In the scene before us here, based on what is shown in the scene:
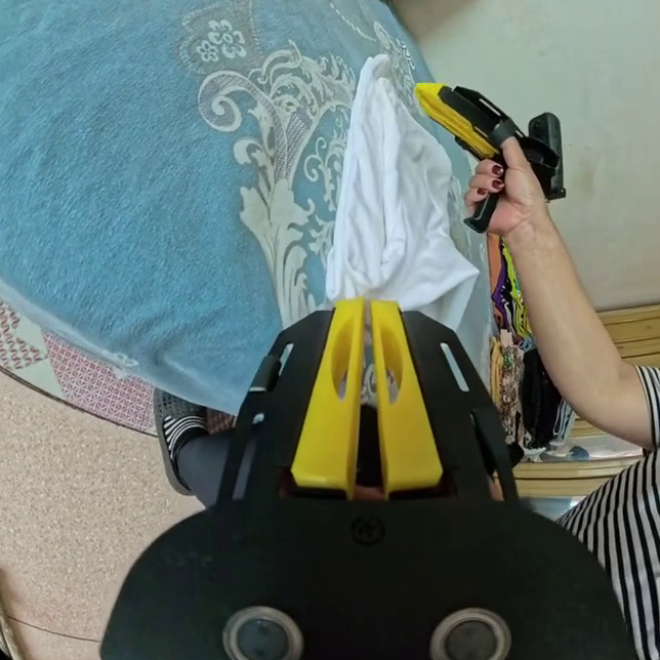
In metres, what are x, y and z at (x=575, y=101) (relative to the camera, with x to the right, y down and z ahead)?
(1.050, -1.003, 0.702)

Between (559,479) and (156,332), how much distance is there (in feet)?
9.021

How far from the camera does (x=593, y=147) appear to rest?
2.739ft

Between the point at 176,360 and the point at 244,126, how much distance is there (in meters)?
0.202

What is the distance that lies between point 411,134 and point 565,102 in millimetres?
1049

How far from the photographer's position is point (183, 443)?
636 mm

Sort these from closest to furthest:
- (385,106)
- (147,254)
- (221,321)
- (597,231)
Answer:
(147,254), (221,321), (385,106), (597,231)

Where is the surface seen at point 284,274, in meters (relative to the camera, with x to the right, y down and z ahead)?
(-0.038, -0.046, 0.234)

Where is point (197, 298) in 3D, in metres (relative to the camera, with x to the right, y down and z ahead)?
(-0.087, -0.020, 0.179)

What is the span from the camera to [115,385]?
70.1 centimetres

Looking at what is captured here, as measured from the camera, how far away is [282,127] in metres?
0.249

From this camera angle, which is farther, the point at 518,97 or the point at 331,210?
the point at 518,97

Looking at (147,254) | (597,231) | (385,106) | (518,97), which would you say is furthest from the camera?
(597,231)

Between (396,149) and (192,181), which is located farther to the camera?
(396,149)

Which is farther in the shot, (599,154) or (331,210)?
(599,154)

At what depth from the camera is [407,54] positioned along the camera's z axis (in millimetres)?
647

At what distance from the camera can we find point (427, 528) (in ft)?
0.156

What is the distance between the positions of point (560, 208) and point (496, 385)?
3.772ft

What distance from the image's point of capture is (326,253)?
294mm

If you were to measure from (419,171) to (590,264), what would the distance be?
77.72 inches

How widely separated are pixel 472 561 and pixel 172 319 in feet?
0.629

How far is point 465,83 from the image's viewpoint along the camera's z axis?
0.855 meters

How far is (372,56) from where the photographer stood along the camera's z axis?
450 mm
